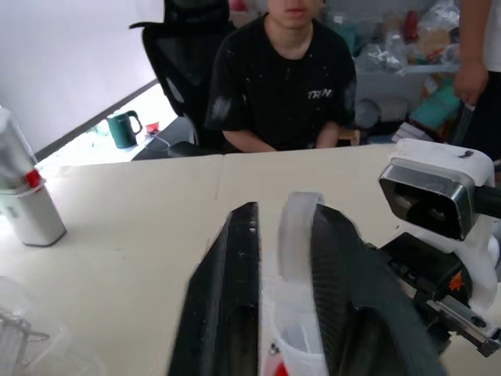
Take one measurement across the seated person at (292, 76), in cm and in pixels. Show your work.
Real size ≈ 46.4 cm
Edge pixels: (212, 76), (355, 76)
Apparent size = 355 - 212 = 143 px
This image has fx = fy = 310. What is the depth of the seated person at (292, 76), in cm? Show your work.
Depth = focal length · real size / apparent size = 310 · 46.4 / 143 = 100.6 cm
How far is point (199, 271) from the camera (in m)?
0.071
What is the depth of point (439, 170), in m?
0.148
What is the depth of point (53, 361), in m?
0.296
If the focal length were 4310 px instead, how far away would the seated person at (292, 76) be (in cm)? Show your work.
Depth = focal length · real size / apparent size = 4310 · 46.4 / 143 = 1398.5 cm
